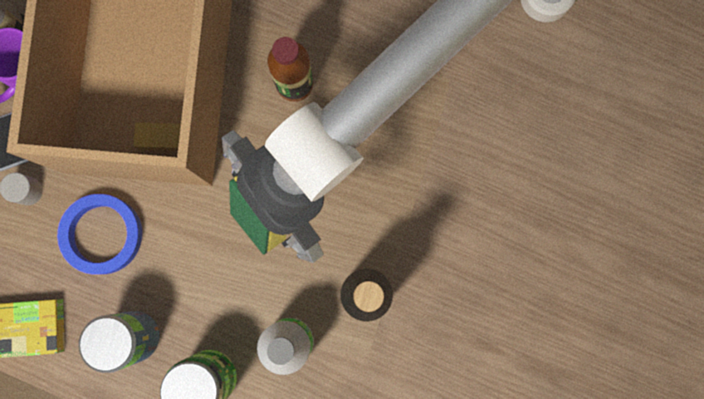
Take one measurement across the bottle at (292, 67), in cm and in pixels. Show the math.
Physical size ≈ 4.8 cm
Edge pixels: (272, 75), (309, 62)
Apparent size = sqrt((309 - 272)^2 + (75 - 62)^2) = 39 px
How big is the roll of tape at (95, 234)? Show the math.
Physical size ≈ 10.8 cm
Edge pixels: (57, 234), (142, 234)
Apparent size = 142 - 57 = 85 px
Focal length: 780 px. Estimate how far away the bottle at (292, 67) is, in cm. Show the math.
Distance from the camera = focal length * physical size / apparent size = 780 * 4.8 / 39 = 96.0 cm
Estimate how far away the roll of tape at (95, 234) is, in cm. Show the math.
Distance from the camera = focal length * physical size / apparent size = 780 * 10.8 / 85 = 99.1 cm
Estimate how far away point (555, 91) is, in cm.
105.0
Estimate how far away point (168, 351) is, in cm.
101.2
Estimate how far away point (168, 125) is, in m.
1.01
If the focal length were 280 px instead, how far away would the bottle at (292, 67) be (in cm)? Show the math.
Distance from the camera = focal length * physical size / apparent size = 280 * 4.8 / 39 = 34.5 cm
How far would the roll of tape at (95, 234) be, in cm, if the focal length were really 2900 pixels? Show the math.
Distance from the camera = focal length * physical size / apparent size = 2900 * 10.8 / 85 = 368.5 cm
